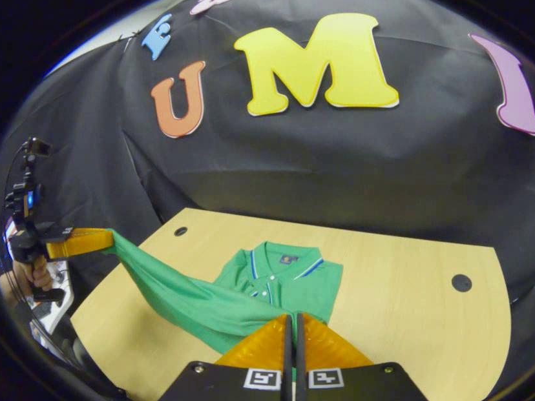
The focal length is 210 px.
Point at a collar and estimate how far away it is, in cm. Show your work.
Pixel: (309, 260)
Edge pixels: (249, 259), (322, 262)
Size in the image = √((322 − 249)² + (262 − 259)²) = 73 px
Actual size ≈ 18.1 cm
Depth = focal length × actual size ÷ size in the image = 210 × 18.1 ÷ 73 = 52.1 cm
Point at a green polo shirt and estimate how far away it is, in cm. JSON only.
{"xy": [283, 274], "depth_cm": 45.1}
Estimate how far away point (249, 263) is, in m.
0.50
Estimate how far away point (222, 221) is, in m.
0.70
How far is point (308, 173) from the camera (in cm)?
49.1
